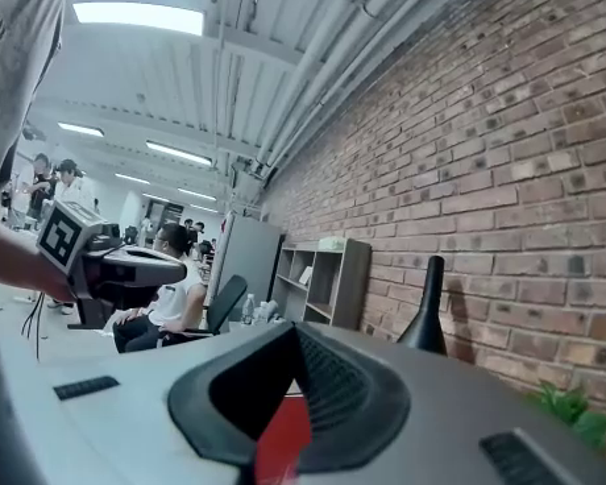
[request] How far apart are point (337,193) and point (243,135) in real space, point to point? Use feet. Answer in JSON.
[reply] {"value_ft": 8.3}
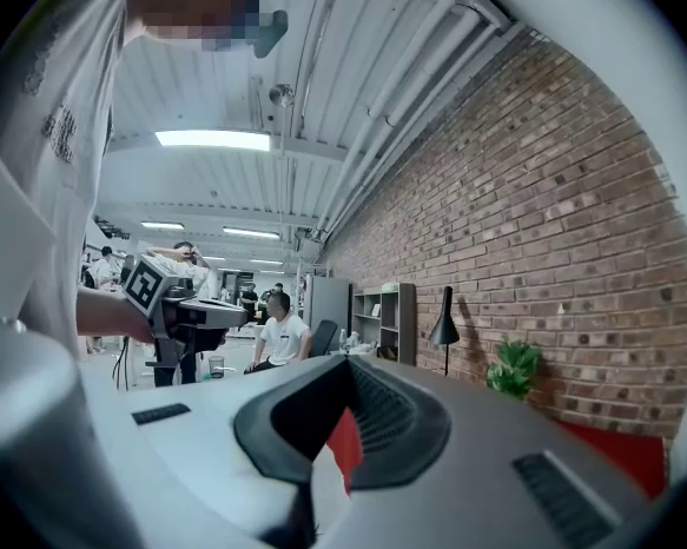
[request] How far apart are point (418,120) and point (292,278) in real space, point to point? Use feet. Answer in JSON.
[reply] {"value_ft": 15.1}
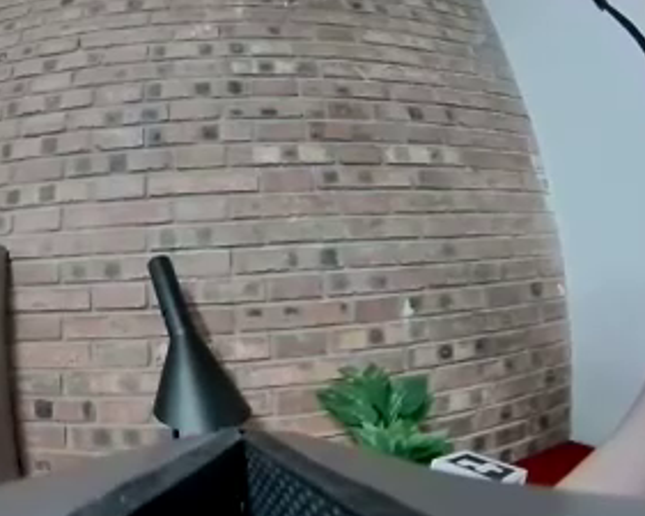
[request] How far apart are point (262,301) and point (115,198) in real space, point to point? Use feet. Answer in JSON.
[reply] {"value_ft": 1.3}
